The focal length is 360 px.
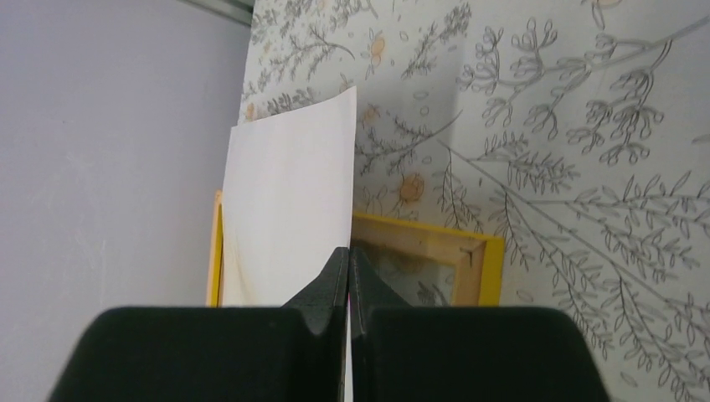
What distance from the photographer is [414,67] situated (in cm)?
22.5

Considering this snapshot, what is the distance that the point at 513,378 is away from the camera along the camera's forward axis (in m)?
0.030

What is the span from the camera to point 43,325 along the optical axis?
1.262ft

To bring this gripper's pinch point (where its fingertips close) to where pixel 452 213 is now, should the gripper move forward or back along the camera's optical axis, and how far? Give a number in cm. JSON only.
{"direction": "forward", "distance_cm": 5.1}

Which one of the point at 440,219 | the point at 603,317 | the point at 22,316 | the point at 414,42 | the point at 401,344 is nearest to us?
the point at 401,344

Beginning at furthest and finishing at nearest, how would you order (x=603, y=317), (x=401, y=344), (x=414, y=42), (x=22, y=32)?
(x=22, y=32), (x=414, y=42), (x=603, y=317), (x=401, y=344)

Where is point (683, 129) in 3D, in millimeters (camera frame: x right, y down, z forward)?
(119, -27, 129)

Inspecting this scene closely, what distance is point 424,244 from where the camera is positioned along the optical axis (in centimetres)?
19.0

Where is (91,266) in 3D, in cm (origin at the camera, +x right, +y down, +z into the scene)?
(-29.9, 7.0, 40.2)

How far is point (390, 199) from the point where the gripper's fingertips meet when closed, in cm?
9.2

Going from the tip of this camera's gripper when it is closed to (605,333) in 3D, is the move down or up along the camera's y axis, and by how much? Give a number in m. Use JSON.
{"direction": "down", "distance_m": 0.033}

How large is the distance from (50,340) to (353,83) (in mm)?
429

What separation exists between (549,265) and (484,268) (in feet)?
0.094

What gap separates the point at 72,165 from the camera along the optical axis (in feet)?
1.231

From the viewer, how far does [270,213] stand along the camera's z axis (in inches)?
10.94

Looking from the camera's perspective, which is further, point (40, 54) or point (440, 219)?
point (40, 54)

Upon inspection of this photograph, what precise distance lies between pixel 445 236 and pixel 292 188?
0.113 m

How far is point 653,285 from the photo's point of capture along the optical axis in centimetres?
13.3

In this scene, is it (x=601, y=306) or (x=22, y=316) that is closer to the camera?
(x=601, y=306)

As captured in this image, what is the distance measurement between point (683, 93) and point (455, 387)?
160mm

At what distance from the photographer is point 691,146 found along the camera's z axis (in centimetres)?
12.7

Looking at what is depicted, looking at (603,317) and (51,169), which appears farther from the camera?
(51,169)

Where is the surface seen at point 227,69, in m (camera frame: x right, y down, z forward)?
(-0.165, -0.173, 0.457)

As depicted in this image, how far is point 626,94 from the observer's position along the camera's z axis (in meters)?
0.142

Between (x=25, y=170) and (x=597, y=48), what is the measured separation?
0.476 m

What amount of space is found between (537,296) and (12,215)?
1.524 ft

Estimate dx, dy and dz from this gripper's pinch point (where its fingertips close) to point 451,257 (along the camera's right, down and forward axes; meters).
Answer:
(0.049, 0.007, 0.028)
